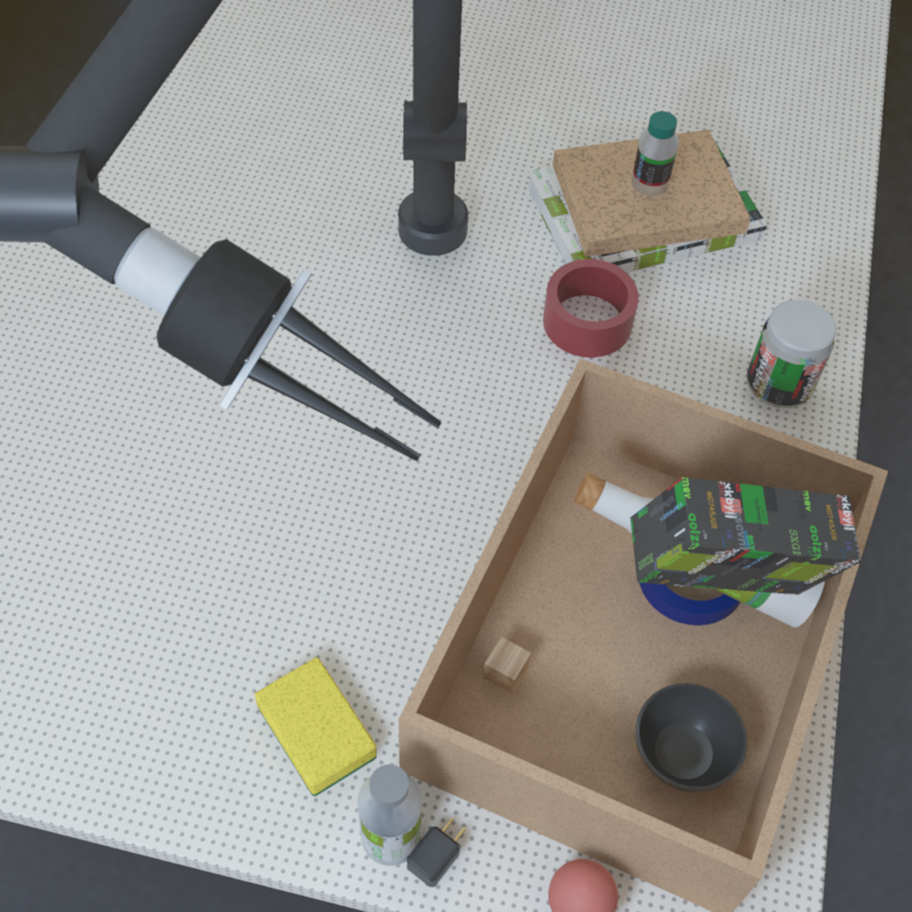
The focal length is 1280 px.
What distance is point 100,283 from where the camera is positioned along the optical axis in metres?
1.412

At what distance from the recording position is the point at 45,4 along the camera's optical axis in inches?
102.79

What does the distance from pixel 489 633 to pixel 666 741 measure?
0.614 ft

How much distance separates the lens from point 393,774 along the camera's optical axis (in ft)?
3.216

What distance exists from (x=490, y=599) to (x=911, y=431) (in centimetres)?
116.6

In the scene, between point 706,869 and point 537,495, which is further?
point 537,495

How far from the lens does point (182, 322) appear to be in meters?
0.802

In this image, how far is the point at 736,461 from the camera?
1.227m

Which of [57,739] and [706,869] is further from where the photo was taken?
[57,739]

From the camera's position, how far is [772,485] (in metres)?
1.234

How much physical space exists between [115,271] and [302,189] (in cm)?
71.1

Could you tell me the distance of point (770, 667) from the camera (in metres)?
1.180

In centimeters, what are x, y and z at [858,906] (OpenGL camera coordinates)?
(52.4, -58.7, -166.9)

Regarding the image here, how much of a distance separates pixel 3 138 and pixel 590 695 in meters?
1.767

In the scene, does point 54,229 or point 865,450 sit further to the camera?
point 865,450

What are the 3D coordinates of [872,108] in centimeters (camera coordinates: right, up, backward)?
(52.1, 43.4, -160.5)

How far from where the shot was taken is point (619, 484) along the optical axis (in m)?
1.284
